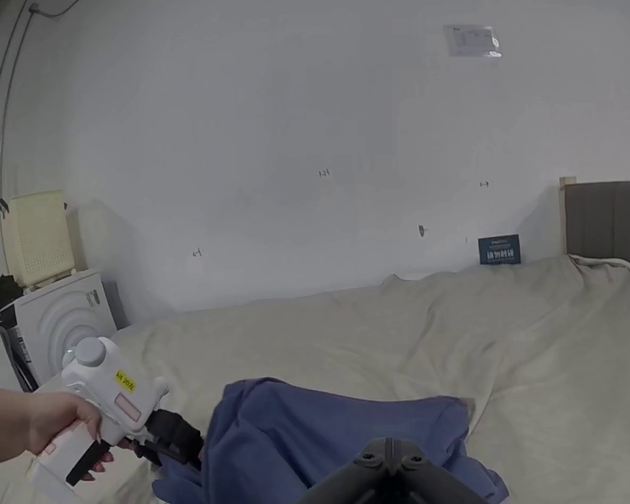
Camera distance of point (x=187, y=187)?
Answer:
Around 1.339 metres.
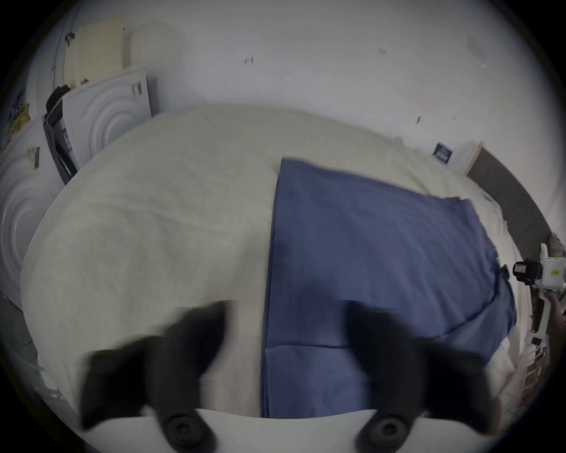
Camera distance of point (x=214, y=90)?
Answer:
Around 0.689 metres.
